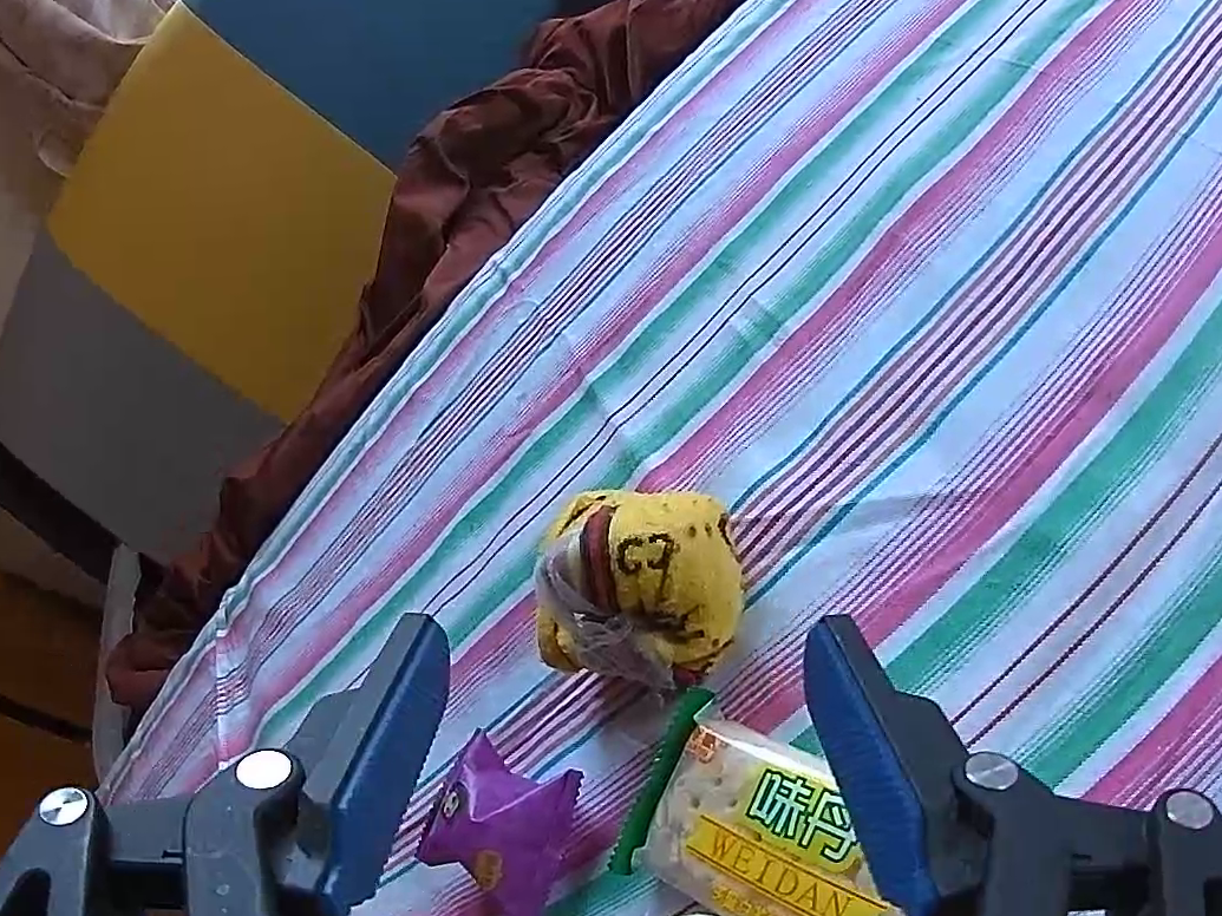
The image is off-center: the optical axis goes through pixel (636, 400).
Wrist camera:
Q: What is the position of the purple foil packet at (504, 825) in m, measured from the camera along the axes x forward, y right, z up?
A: (0.200, -0.037, -0.123)
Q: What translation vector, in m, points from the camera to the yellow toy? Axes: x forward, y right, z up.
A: (0.197, 0.005, -0.040)
